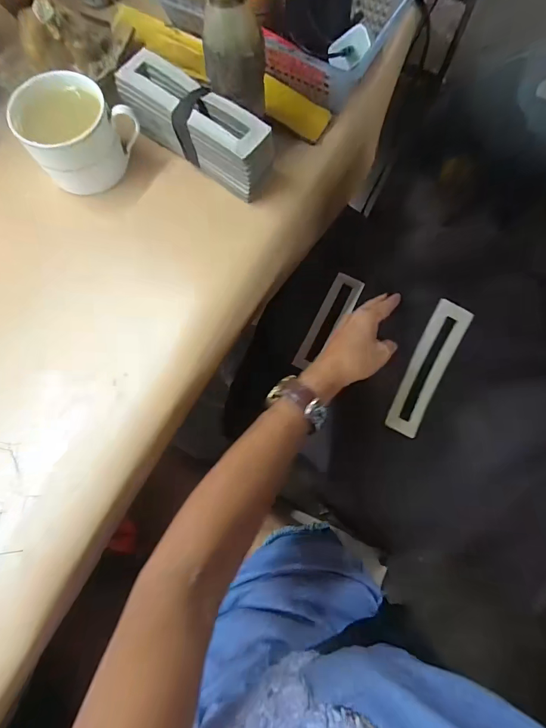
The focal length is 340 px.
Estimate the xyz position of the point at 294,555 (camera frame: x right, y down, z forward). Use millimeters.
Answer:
(23, 206, 366)

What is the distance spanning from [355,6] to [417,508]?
1.900 feet

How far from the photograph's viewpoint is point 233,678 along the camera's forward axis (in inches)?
11.45

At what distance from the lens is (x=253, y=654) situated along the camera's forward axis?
0.302 m

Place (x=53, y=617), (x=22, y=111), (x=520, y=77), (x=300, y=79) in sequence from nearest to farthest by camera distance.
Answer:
(x=53, y=617) → (x=22, y=111) → (x=300, y=79) → (x=520, y=77)

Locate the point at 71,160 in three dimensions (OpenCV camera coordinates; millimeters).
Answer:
(-191, -194, 324)

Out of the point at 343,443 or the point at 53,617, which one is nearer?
the point at 53,617

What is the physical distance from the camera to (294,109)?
1.196 feet

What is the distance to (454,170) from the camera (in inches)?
19.01

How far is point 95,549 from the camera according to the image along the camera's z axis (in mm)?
286

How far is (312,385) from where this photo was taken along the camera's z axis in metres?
0.296

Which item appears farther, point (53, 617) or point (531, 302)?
point (531, 302)

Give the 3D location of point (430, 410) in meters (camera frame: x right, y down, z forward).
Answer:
(0.181, 0.053, 0.392)

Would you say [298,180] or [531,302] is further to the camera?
[531,302]

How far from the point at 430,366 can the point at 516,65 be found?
1.319 feet

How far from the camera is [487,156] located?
1.511 ft

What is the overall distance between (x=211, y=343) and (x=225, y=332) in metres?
0.018

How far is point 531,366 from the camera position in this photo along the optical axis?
1.365ft

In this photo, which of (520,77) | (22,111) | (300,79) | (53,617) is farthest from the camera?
(520,77)

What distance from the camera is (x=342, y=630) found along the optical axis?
31.1 cm

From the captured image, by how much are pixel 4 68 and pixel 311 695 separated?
62.3 centimetres

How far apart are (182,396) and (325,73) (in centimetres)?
34.4

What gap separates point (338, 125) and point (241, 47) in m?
0.139
